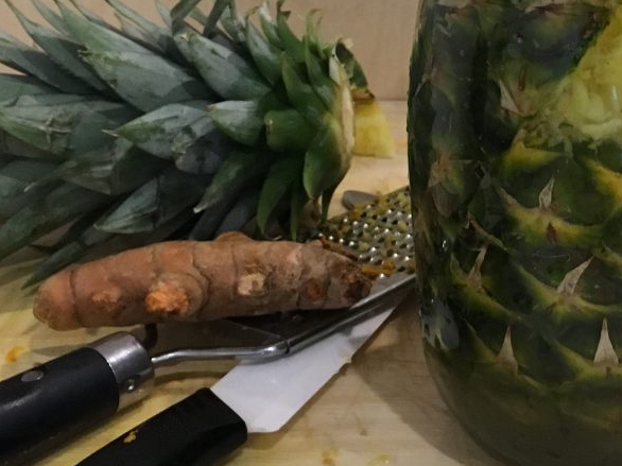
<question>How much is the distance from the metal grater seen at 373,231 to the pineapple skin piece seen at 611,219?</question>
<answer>Approx. 17.6 centimetres</answer>
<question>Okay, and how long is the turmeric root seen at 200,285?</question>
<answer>Approx. 10.4 centimetres</answer>
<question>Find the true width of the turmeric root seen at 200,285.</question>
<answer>Approx. 2.4 centimetres</answer>
